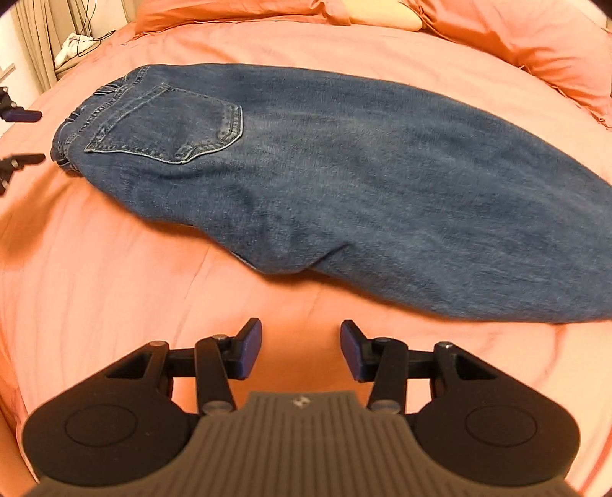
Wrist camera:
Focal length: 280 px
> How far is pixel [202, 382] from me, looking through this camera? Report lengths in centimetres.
About 6.7 centimetres
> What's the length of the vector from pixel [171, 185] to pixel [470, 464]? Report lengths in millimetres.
About 237 millimetres
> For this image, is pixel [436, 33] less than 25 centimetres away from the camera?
No
